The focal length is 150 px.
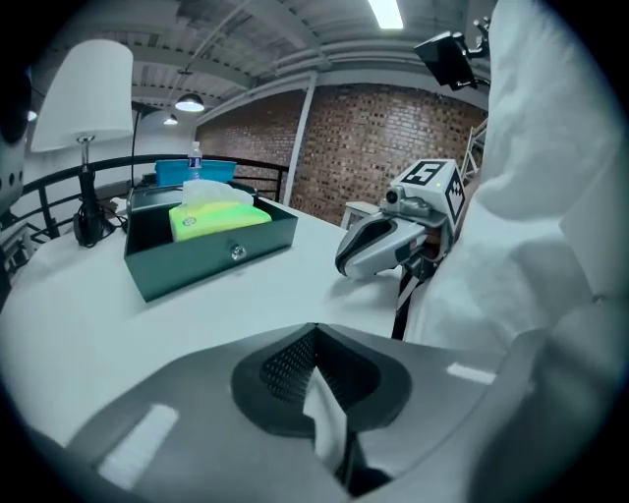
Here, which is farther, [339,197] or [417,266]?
[339,197]

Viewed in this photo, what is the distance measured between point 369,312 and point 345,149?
2.137m

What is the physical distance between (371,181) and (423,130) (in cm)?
89.7

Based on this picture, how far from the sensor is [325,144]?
6.012 feet

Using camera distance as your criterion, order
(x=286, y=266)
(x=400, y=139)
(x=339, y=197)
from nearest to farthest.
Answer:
(x=286, y=266), (x=400, y=139), (x=339, y=197)

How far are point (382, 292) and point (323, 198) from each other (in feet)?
6.810

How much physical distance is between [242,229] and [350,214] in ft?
3.703

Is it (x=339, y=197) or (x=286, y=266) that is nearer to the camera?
(x=286, y=266)

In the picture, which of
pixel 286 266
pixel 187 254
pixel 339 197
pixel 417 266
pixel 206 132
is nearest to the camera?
pixel 187 254

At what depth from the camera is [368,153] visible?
160.5 centimetres

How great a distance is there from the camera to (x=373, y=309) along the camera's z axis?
17.3 centimetres

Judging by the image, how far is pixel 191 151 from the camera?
0.439 m

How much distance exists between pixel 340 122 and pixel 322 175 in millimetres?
791

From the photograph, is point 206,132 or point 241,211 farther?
point 206,132

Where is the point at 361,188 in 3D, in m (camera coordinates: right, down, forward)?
(0.608, -0.808, 1.786)

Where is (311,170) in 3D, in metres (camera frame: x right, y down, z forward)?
(-0.046, -1.211, 2.076)

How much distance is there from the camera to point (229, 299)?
0.459 feet

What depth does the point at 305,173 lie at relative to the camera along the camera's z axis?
2142 millimetres

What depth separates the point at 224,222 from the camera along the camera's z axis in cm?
16.4

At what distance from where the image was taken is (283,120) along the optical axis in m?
1.954

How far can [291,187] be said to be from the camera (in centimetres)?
222.4

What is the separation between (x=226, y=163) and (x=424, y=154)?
1926 mm

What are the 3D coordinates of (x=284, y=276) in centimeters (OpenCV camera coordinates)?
(-4.0, 3.5, 19.6)
